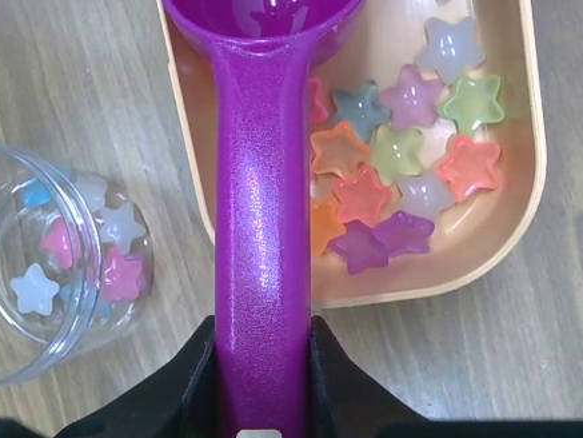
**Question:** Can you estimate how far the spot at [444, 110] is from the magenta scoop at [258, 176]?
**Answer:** 3.4 inches

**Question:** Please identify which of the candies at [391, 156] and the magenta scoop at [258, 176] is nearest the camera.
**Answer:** The magenta scoop

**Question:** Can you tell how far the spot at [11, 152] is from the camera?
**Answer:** 7.0 inches

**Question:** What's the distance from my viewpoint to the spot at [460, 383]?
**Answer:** 8.2 inches

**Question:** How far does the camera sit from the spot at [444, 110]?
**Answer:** 7.1 inches

